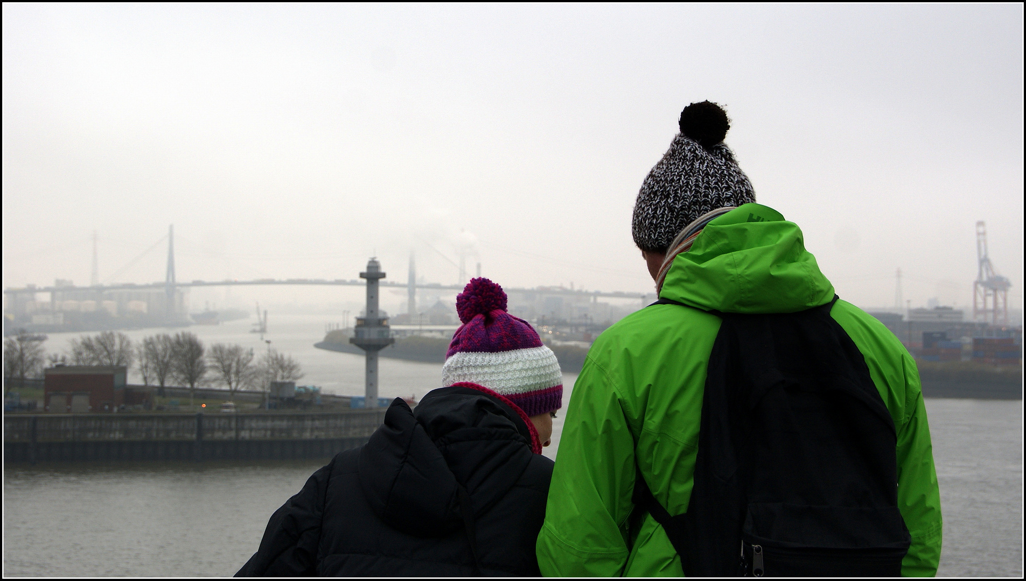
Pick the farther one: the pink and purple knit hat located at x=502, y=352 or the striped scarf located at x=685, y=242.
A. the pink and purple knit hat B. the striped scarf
A.
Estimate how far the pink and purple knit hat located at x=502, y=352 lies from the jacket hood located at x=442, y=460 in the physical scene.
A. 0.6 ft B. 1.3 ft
B.
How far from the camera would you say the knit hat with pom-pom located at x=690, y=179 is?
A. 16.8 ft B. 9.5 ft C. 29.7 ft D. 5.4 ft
D.
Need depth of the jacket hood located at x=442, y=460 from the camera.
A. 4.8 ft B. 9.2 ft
A.
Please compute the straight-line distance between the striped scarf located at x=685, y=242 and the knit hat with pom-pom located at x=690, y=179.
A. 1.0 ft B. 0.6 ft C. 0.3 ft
B.
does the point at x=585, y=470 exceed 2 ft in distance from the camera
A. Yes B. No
A.
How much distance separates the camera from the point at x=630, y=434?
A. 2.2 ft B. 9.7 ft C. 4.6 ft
C.
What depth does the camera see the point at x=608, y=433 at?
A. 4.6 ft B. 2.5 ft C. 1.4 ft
A.
